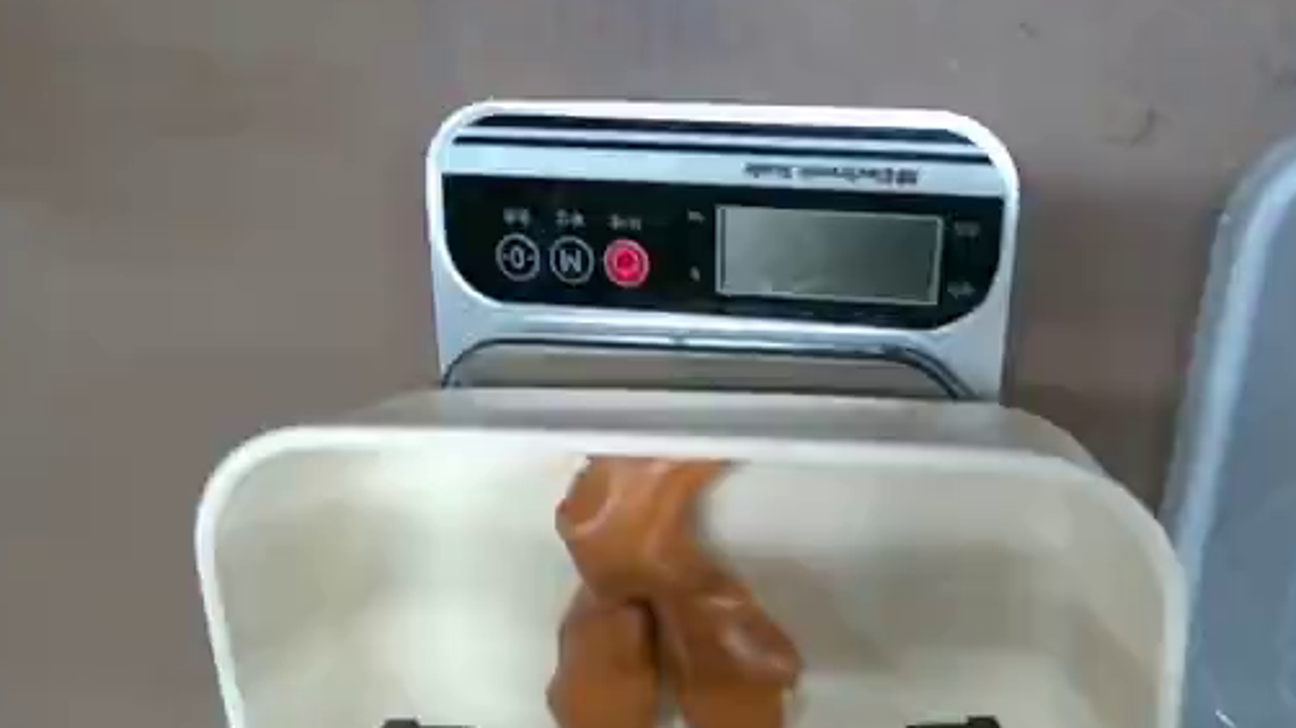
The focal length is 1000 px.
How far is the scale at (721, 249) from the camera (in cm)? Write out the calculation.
Real span ≈ 14.6 cm
Opposite edges: (432, 241), (1013, 256)
Span in pixels = sqrt((1013 - 432)^2 + (256 - 241)^2) = 581 px
Distance from the camera = focal length * real span / span in pixels = 1000 * 14.6 / 581 = 25.1 cm
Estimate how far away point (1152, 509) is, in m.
0.268
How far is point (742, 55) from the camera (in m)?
0.247
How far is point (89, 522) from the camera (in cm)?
32.2
